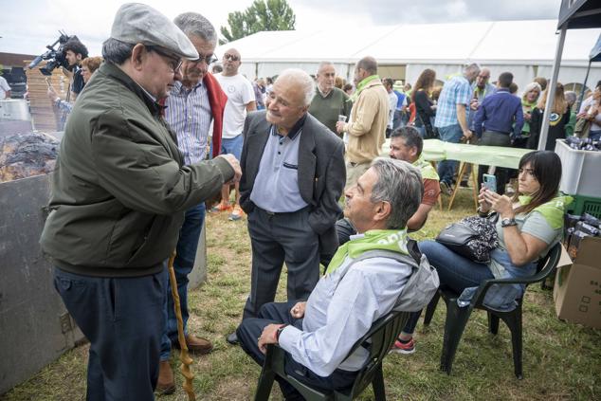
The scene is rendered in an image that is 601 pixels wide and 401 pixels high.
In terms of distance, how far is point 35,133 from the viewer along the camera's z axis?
9.36ft

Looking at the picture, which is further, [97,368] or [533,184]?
[533,184]

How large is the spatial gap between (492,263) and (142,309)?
2.16 meters

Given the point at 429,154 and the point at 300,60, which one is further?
the point at 300,60

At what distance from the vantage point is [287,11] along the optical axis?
51031 millimetres

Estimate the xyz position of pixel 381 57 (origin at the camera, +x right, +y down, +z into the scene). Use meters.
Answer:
(2.87, -5.07, 13.94)

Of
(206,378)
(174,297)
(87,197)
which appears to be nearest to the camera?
(87,197)

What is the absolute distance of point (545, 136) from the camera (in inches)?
190

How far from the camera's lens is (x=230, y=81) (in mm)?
5230

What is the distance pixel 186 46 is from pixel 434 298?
2.59 meters

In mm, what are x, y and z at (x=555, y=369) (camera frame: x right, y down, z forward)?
(1791, 1187, 2768)

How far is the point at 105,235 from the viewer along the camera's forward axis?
1.35 m

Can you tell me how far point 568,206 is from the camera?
4020 millimetres

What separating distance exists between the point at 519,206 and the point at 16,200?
10.1 ft

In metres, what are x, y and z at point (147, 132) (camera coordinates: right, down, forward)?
(-0.52, -0.23, 1.33)

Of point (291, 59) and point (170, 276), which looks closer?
point (170, 276)

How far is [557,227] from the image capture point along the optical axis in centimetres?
241

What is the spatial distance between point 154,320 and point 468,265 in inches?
78.1

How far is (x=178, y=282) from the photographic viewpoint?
2.58m

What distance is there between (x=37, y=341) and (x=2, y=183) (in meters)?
1.01

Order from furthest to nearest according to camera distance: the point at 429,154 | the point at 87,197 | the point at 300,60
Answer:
1. the point at 300,60
2. the point at 429,154
3. the point at 87,197

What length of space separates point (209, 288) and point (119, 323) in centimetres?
216

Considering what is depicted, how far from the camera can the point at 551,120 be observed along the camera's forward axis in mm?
6766
